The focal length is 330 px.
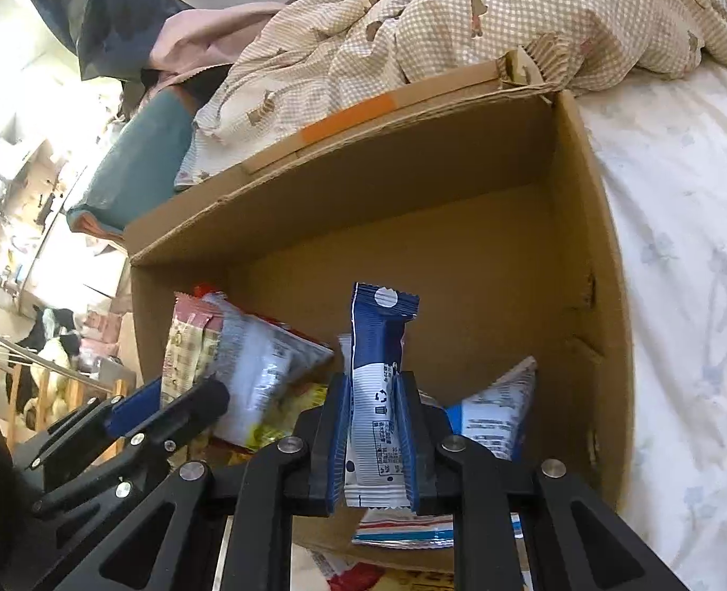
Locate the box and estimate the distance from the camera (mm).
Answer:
(587,265), 110 mm

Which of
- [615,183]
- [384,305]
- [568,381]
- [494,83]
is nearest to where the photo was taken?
[384,305]

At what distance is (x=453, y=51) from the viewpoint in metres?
0.251

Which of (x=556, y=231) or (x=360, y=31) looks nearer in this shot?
(x=556, y=231)

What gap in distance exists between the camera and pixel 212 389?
12.9 centimetres

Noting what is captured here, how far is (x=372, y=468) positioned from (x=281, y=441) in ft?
0.151

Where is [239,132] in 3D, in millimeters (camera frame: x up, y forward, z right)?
(297, 515, -228)

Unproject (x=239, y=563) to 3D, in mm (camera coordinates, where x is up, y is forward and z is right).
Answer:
(-47, 40, -22)

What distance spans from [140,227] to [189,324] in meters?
0.145

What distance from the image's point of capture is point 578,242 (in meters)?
0.117

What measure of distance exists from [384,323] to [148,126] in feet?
2.349

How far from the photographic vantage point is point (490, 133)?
4.45 inches

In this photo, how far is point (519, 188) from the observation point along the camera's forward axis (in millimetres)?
176

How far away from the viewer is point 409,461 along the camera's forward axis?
0.252 ft

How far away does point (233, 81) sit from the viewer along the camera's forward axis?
0.514 m

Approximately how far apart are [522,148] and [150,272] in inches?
10.13

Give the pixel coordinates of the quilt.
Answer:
(491, 16)

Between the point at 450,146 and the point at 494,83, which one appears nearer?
the point at 450,146

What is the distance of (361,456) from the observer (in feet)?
0.362
